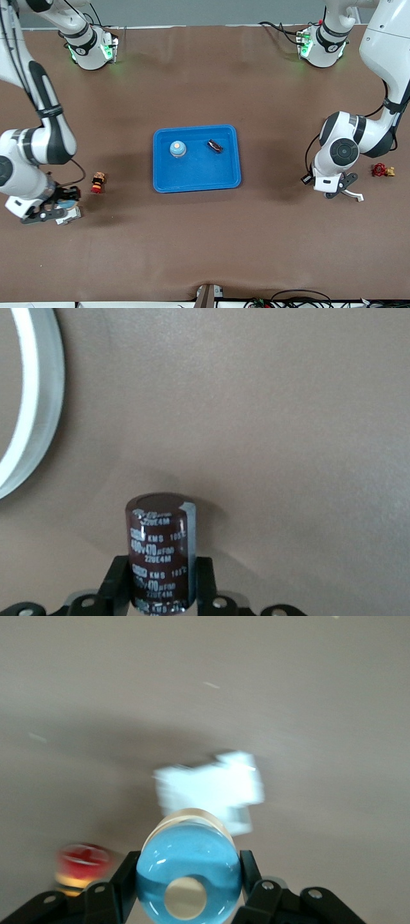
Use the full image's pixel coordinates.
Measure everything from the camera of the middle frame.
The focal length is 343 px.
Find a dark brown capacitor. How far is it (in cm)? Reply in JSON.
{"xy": [161, 552], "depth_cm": 13.7}
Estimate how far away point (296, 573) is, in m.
0.169
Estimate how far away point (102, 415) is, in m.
0.172
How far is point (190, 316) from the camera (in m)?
0.158
